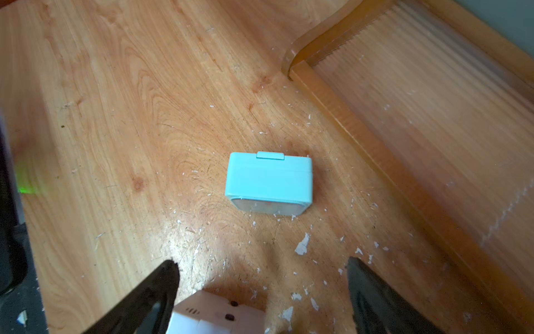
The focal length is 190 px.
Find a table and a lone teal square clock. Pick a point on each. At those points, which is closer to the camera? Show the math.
Table: at (116, 116), depth ~ 22.0 cm
Lone teal square clock: at (268, 180), depth ~ 12.7 cm
Depths: 12.7 < 22.0
Closer to the camera: lone teal square clock
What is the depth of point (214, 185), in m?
0.191
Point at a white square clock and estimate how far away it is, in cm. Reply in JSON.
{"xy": [216, 314], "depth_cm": 12.5}
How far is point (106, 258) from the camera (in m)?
0.179
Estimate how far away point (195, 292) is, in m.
0.156
